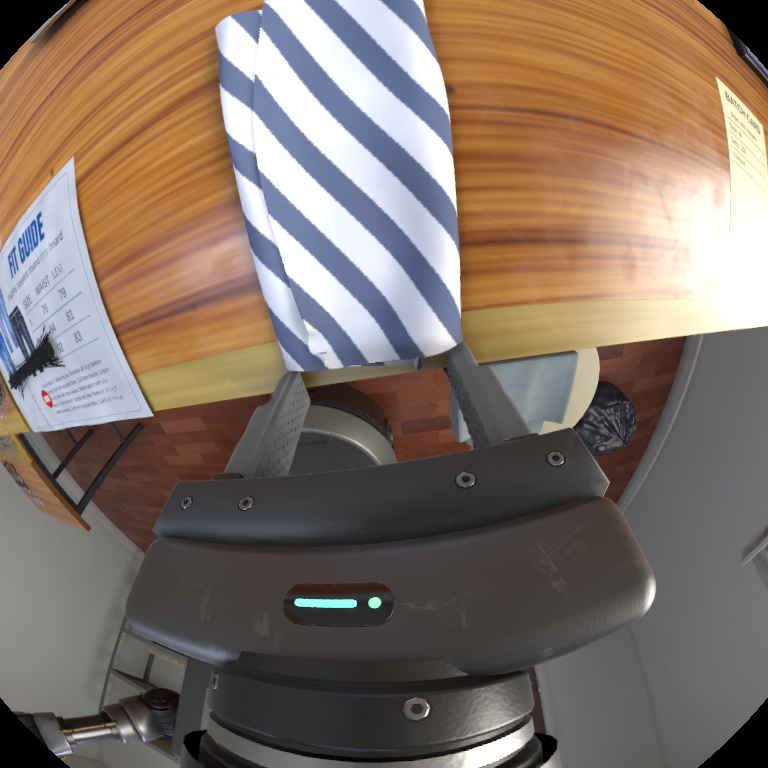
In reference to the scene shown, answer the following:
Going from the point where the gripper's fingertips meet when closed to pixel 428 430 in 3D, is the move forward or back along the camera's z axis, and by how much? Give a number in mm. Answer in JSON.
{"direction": "forward", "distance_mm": 1000}

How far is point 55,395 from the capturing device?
160 mm

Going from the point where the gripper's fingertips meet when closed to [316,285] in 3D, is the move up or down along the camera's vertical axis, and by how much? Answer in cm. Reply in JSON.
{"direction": "up", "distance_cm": 3.9}

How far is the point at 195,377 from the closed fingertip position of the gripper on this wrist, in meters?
0.109

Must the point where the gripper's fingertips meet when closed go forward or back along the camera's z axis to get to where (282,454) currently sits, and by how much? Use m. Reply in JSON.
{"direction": "back", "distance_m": 0.039}

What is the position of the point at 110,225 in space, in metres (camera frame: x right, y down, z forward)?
(-0.157, -0.091, 0.103)

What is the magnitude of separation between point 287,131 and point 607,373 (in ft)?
4.491

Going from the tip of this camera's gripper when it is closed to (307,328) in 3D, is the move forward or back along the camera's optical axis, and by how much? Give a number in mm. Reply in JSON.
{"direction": "back", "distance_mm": 24}

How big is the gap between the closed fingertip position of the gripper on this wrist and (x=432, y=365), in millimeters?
31

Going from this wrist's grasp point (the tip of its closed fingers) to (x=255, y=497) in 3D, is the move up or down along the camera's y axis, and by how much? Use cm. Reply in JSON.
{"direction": "down", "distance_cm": 3.2}

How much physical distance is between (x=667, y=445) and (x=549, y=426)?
1.392 metres

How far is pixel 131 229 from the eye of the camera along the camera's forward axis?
107 millimetres

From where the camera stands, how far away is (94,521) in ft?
5.296

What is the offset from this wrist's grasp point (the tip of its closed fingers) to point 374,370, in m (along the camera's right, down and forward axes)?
(0.000, -0.002, 0.004)

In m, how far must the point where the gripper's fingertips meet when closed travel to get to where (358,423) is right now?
0.731

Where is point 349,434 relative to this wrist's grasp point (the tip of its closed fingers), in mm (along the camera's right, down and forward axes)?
(-94, 150, 692)

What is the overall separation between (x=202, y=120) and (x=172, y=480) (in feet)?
6.020

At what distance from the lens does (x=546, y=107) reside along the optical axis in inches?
3.24

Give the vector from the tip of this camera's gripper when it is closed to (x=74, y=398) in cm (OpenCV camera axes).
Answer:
(-26.7, 1.8, 0.9)

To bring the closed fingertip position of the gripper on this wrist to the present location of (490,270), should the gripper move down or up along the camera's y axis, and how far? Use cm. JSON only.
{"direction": "up", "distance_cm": 4.8}
